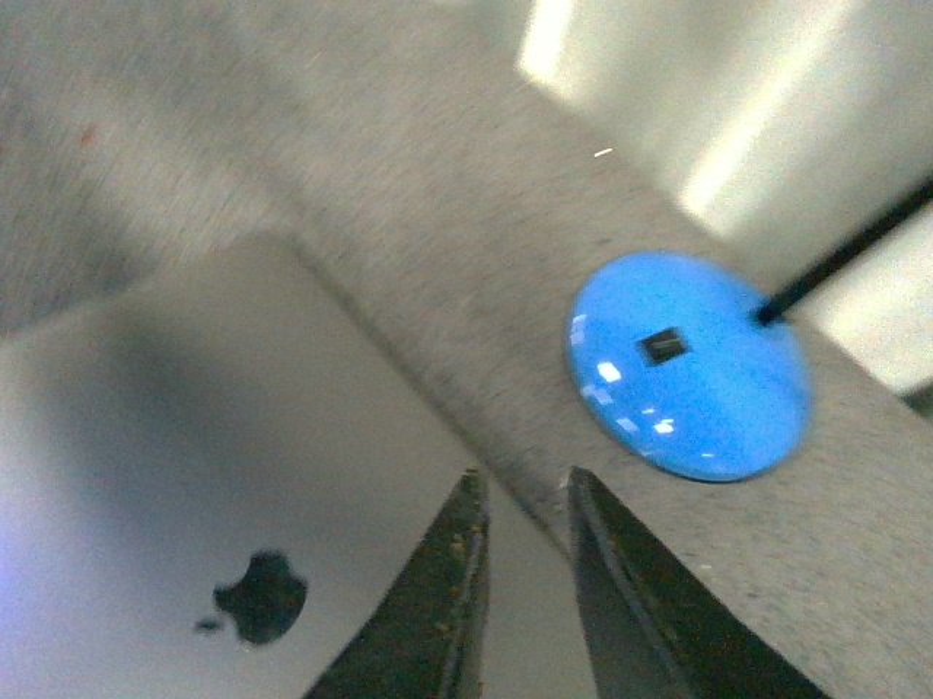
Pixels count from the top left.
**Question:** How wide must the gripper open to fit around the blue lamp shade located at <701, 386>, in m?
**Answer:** Maybe 0.135m.

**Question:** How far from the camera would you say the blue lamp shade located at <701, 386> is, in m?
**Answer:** 0.284m, roughly.

